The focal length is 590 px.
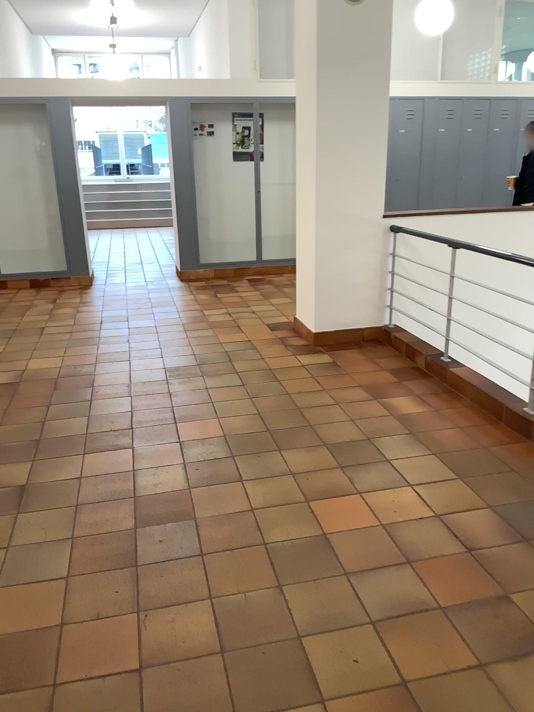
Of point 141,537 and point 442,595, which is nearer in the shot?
point 442,595

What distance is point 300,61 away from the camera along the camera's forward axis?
4.33 meters

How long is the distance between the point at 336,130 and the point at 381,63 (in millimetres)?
573

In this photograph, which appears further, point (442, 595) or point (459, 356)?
point (459, 356)

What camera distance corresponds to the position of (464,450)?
3.10 m

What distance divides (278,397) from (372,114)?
7.50 ft

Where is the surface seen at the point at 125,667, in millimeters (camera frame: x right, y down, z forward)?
(-432, 981, 1820)

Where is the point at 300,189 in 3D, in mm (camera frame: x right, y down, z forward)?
(268, -1233, 4594)

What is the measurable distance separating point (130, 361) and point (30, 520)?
206cm

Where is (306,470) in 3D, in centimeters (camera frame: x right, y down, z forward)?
(20, 61, 295)

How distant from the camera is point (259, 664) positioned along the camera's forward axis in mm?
1822

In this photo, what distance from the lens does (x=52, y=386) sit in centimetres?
407

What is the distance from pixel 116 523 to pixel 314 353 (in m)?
2.42

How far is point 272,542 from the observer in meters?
2.39

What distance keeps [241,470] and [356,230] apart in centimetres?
245

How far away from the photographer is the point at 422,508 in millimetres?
2592

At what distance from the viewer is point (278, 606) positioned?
6.74 ft

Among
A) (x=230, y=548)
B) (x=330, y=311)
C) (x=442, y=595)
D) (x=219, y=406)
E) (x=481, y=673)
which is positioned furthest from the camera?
(x=330, y=311)

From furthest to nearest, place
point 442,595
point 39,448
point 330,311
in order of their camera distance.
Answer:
point 330,311
point 39,448
point 442,595

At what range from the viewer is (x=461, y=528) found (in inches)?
96.6

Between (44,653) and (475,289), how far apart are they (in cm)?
302

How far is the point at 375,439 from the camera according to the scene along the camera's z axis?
3.25m

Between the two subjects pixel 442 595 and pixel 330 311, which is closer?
pixel 442 595
